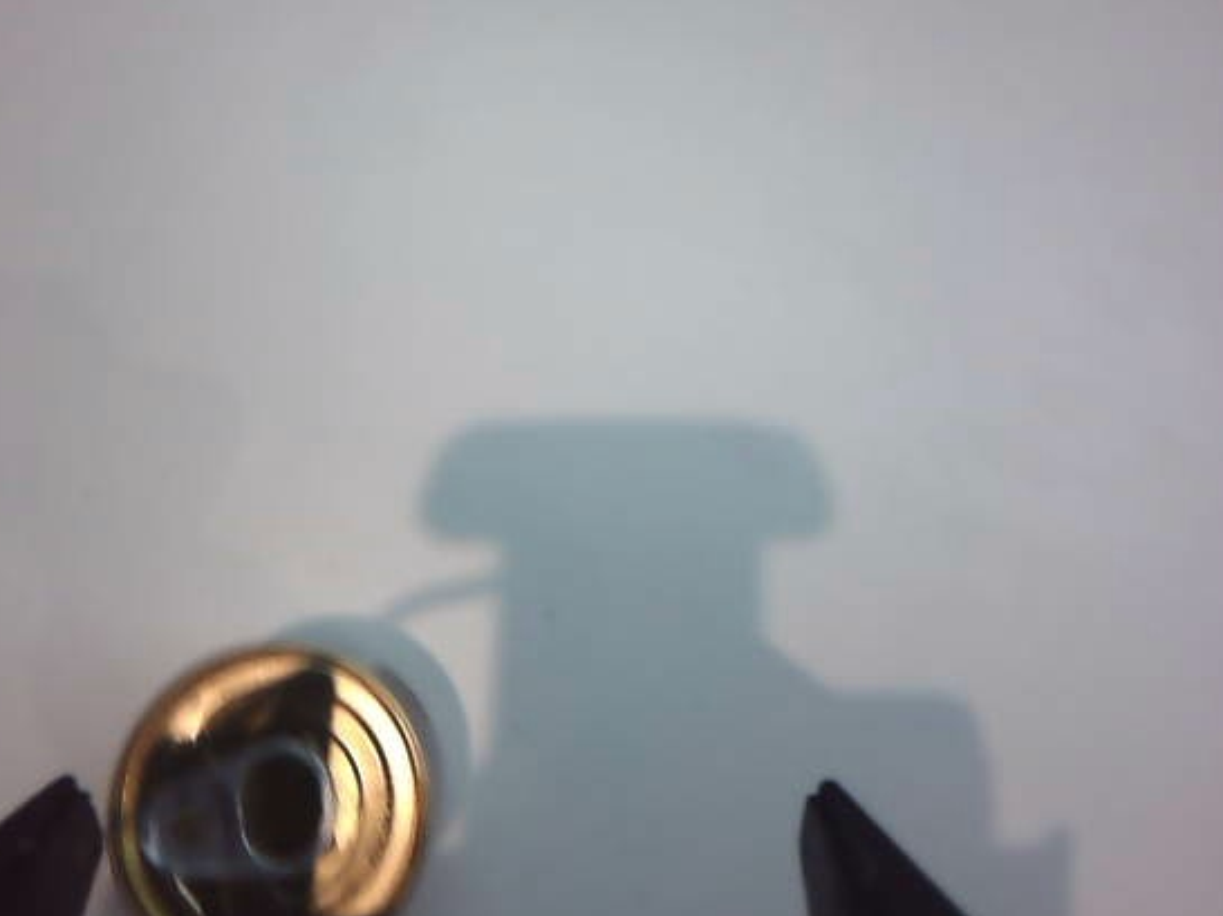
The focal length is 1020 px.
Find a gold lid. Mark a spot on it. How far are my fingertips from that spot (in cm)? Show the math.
Where the fingertips would meet: pixel (455, 818), depth ≈ 9.6 cm
Gold lid: pixel (272, 778), depth ≈ 18.2 cm
Forward = object depth − fingertip depth = 18.2 − 9.6 = 8.6 cm
Right of the fingertips ≈ -4.1 cm
Down from the fingertips ≈ 2.6 cm
Distance = √(forward² + right² + down²) = √(8.6² + (-4.1)² + 2.6²) = 9.9 cm
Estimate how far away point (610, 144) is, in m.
0.253
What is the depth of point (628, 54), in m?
0.258
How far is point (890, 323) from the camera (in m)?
0.244
